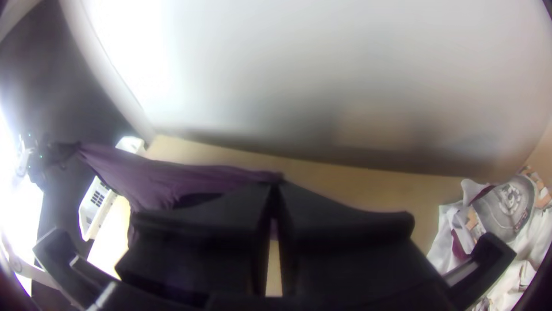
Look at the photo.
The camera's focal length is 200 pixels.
Distance of the spot at pixel (x=410, y=207) from camera < 50 cm? Return a boolean. True
Estimate depth: the spot at pixel (x=146, y=31). Answer in centimetres. Round it. 48
Depth to the spot at pixel (x=370, y=86), please. Answer in centimetres. Round it. 38
The spot at pixel (x=135, y=121) nearer to the lens than the spot at pixel (x=225, y=106)? Return a boolean. False
